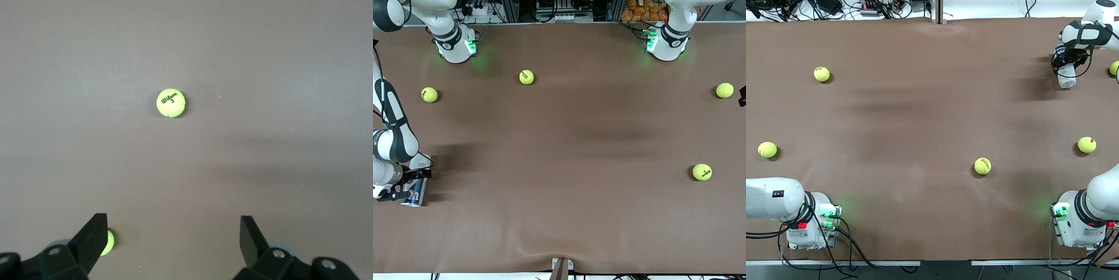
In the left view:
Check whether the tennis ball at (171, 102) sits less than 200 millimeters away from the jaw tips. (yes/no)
no
